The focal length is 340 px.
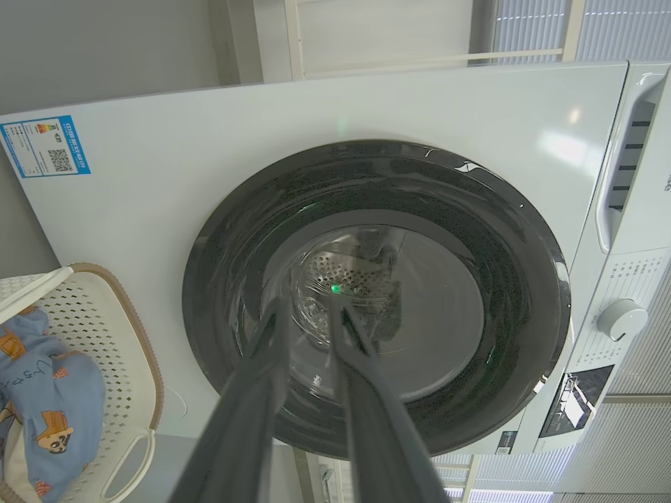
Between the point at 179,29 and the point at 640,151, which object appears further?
the point at 179,29

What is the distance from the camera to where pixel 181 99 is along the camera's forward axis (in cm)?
31.8

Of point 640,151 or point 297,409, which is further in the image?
point 297,409

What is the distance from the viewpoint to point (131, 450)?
0.433 metres

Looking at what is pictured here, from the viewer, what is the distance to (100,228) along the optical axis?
0.397 meters

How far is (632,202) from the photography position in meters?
0.347

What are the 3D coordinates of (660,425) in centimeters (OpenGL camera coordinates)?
(126.1, -67.6, -134.5)

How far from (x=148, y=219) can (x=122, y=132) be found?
9.9 cm

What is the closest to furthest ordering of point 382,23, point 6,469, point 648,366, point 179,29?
point 6,469
point 179,29
point 382,23
point 648,366

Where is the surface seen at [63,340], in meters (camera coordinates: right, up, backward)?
(-0.370, -0.122, -0.442)

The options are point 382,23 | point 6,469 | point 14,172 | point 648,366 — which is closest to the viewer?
point 6,469

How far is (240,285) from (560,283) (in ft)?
1.119

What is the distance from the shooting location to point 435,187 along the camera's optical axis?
1.066ft

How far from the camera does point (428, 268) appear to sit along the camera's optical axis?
439 mm

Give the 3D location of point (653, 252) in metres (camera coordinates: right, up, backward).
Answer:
(0.340, -0.001, -0.374)

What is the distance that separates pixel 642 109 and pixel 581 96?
0.195 feet

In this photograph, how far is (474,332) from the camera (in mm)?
448

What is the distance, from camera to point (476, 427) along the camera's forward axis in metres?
0.472

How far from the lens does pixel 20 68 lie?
1.276 feet

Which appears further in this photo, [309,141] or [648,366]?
[648,366]

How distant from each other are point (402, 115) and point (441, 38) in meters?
0.819

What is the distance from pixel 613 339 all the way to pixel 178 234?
533mm

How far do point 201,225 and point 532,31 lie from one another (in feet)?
3.414
